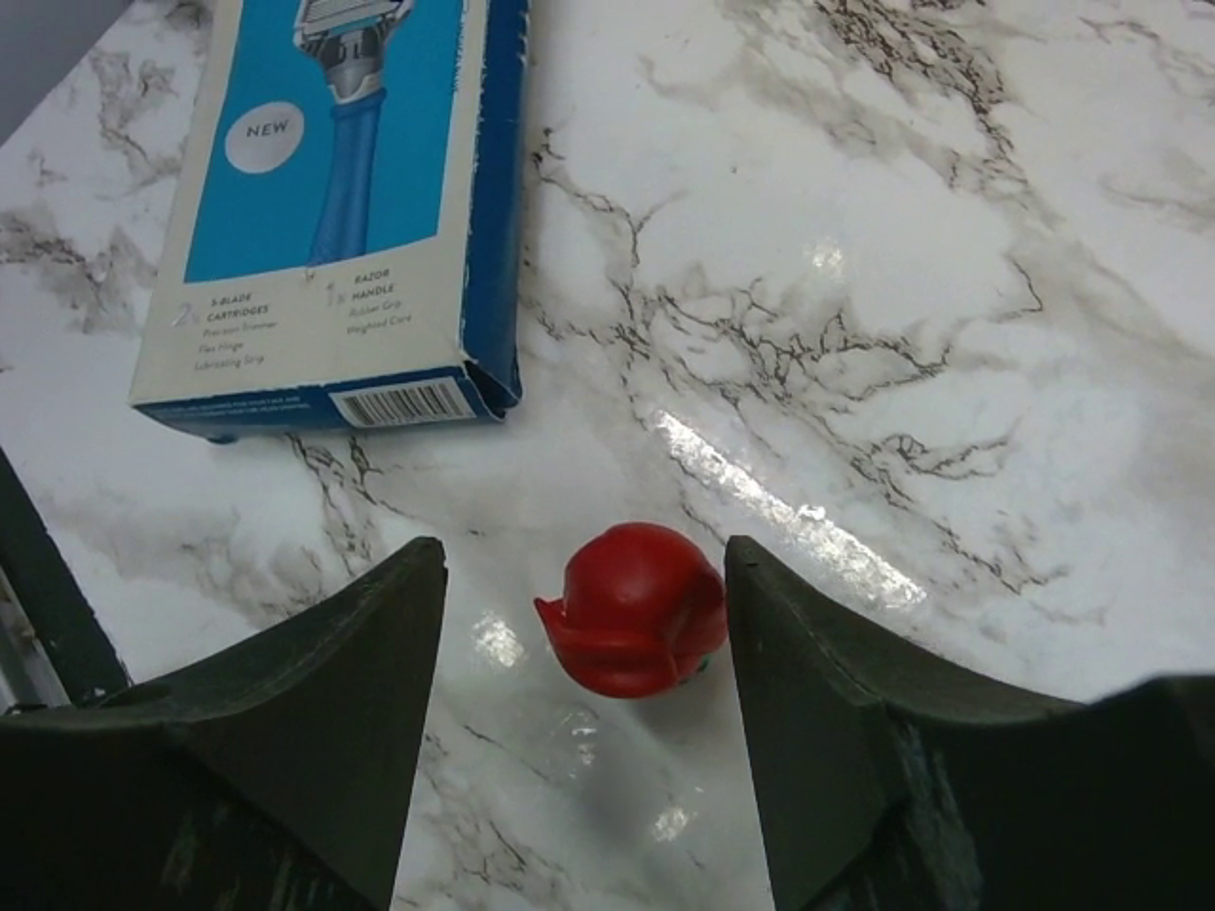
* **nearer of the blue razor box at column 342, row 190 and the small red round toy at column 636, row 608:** small red round toy
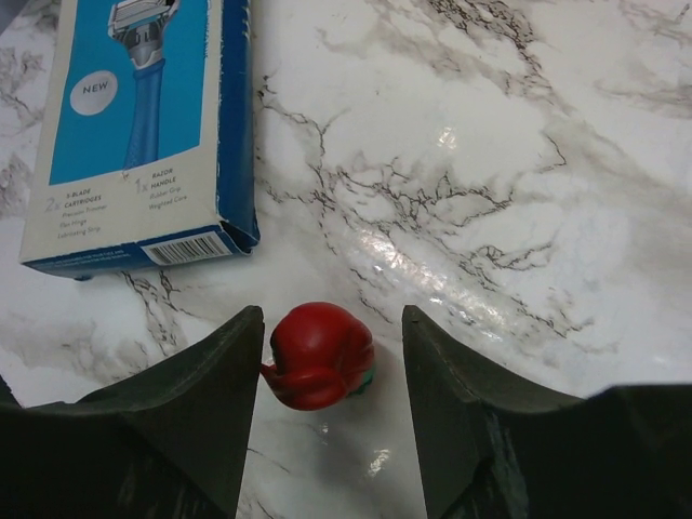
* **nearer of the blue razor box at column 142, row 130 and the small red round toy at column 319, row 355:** small red round toy
